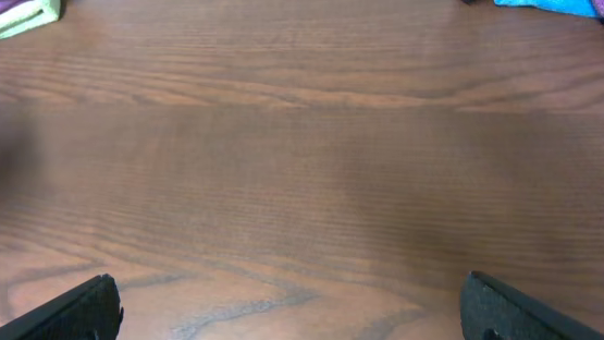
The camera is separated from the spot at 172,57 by 42.1 centimetres.
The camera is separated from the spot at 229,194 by 32.6 centimetres.
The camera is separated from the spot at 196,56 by 41.6 centimetres.
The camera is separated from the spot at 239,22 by 43.3 centimetres.
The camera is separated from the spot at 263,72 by 38.9 centimetres.
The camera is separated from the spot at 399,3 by 40.8 centimetres.
